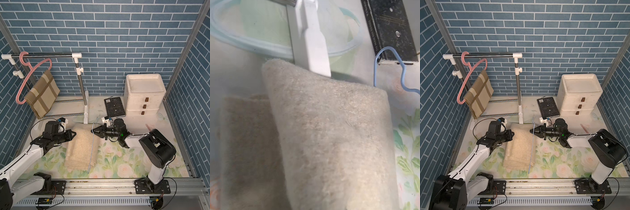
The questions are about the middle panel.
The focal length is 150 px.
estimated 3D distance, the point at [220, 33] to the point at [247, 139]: 4.9 in
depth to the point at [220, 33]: 7.7 in
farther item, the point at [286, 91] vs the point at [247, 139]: The point at [247, 139]
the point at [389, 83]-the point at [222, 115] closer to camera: The point at [222, 115]
